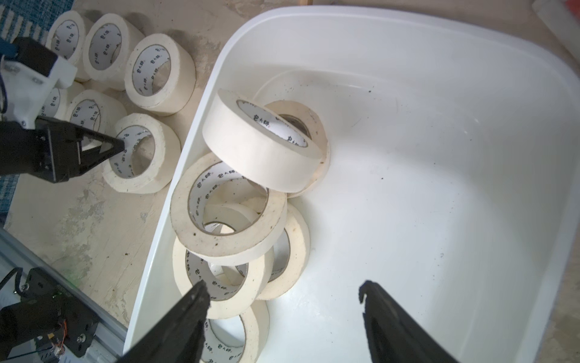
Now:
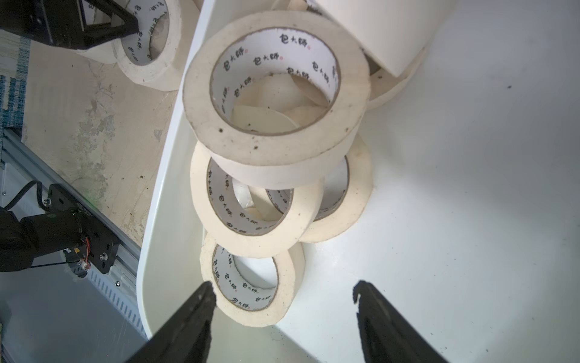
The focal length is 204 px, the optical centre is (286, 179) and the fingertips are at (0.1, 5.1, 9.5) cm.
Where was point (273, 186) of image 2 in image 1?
[232, 264]
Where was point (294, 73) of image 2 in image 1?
[246, 179]
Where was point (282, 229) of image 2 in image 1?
[242, 292]
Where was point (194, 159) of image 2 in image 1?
[176, 245]
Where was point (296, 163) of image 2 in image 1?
[241, 252]
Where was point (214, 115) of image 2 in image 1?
[190, 224]
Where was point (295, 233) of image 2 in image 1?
[251, 295]
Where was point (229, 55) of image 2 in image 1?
[201, 179]
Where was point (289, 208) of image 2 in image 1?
[246, 276]
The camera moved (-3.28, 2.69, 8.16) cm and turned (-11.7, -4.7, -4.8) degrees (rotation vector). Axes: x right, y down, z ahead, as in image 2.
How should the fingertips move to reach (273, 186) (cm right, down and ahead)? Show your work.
Match in image 1: (232, 264)
Lens distortion: small, but non-square pixels can throw off triangulation
Estimated depth ~ 12.3 cm
Right of the camera = (x - centre x) * depth / focal length = (273 - 286) * 12.3 / 204 = -0.8 cm
Down from the camera = (y - centre y) * depth / focal length = (186 - 179) * 12.3 / 204 = 0.4 cm
Offset = (right, down, depth) - fingertips = (-0.8, 0.4, 12.3) - (0.1, 5.1, 9.5) = (-0.9, -4.7, 2.8) cm
Is that point where the fingertips would close? no
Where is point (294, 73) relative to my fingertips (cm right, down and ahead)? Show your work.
Match in image 1: (246, 179)
Lens distortion: small, but non-square pixels can throw off triangulation
Estimated depth ~ 16.9 cm
Right of the camera ~ 0.6 cm
Down from the camera ~ -8.2 cm
Offset = (right, down, depth) - fingertips = (0.6, -8.2, 16.9) - (0.1, 5.1, 9.5) = (0.5, -13.3, 7.4) cm
Is that point where the fingertips would close? no
